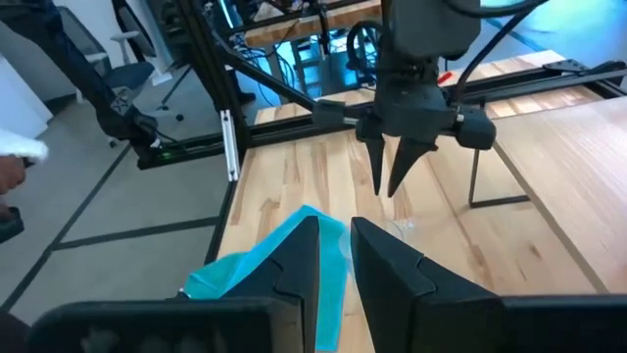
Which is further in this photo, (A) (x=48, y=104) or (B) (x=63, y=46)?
(A) (x=48, y=104)

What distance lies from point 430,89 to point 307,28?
1.423 m

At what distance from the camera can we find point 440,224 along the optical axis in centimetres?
47.0

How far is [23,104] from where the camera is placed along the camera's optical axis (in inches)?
140.50

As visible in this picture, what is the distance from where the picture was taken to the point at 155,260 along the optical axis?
180.5cm

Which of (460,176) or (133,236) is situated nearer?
(460,176)

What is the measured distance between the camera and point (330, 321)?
394mm

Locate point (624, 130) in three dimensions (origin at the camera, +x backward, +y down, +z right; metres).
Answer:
(-0.322, -0.045, 0.319)

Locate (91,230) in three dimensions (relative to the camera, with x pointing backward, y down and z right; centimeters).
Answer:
(-215.2, 37.8, -150.0)

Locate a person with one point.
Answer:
(59, 59)

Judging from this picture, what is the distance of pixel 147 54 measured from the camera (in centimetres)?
408.3

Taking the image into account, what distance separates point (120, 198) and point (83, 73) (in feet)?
6.724

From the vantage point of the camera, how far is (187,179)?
2357 millimetres

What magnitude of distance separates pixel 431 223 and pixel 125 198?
245.3 cm

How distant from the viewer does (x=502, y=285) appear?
1.250 ft

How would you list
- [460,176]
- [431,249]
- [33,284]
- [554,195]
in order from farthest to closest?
1. [33,284]
2. [460,176]
3. [431,249]
4. [554,195]

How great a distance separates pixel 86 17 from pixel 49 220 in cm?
240.7

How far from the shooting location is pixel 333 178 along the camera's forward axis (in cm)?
60.3
